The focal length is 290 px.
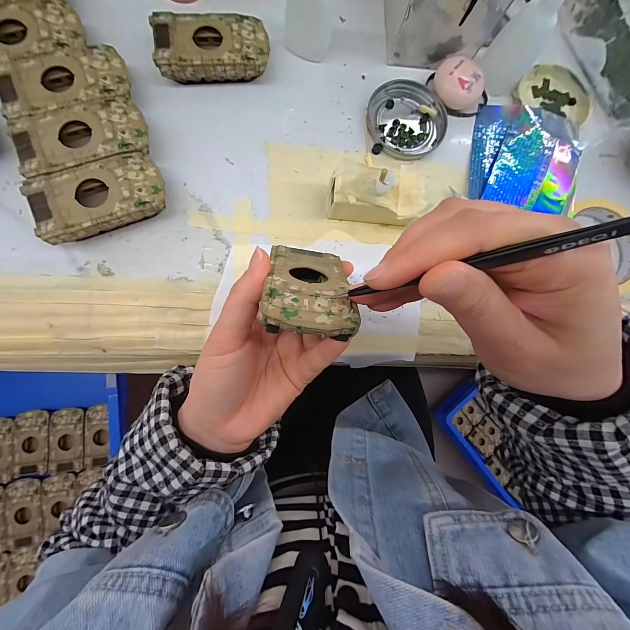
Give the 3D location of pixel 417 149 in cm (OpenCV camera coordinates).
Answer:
(10.3, -16.5, 28.9)

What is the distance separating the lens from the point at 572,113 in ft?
1.030

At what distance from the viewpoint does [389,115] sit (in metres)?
0.289

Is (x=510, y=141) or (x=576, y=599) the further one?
(x=510, y=141)

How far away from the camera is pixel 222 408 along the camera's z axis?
18.1cm

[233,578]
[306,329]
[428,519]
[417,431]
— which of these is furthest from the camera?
[417,431]

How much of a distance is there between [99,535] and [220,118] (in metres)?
0.365

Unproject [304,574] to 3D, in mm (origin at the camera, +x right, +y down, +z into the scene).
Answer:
(-6, 144, 161)

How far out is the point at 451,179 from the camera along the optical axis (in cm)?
28.5

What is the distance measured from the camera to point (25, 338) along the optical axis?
229 millimetres

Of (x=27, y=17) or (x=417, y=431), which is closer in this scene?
(x=27, y=17)

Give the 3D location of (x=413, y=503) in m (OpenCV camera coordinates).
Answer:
(0.074, 0.141, 0.216)

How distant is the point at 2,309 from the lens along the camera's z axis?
0.227 m

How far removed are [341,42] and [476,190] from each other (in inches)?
7.99

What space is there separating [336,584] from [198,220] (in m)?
0.283

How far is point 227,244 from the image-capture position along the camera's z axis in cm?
25.8

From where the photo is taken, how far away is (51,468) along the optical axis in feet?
1.512

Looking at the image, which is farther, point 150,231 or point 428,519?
point 150,231

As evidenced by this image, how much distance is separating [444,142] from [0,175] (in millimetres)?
402

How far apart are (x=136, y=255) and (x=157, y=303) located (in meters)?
0.049

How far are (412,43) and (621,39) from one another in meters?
0.261

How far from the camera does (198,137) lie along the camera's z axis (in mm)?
267

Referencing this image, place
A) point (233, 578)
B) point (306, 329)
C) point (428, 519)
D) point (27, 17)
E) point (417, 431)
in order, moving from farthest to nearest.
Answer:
point (417, 431)
point (27, 17)
point (428, 519)
point (233, 578)
point (306, 329)
